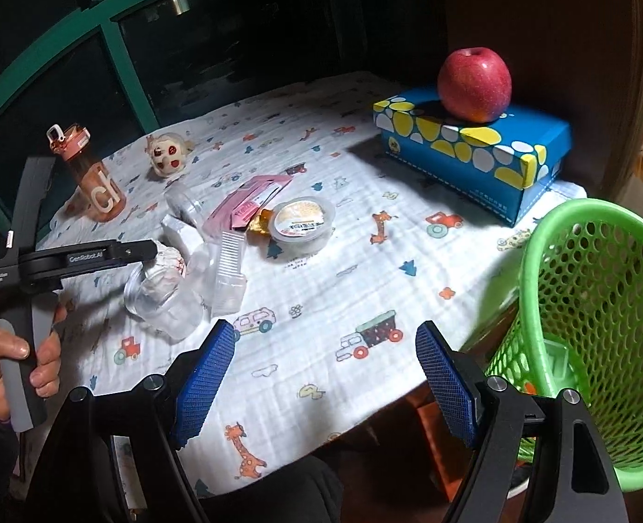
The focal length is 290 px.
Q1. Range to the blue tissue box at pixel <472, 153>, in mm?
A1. Roughly 240 mm.

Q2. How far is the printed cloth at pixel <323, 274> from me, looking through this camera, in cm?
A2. Roughly 27.7 cm.

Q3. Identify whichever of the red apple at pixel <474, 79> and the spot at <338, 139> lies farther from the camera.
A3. The spot at <338, 139>.

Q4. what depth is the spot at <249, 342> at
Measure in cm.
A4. Roughly 24.3 cm.

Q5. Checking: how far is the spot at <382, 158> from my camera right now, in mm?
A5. Roughly 389 mm.

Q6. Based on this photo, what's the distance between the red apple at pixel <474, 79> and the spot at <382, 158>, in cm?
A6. Roughly 19.5 cm.

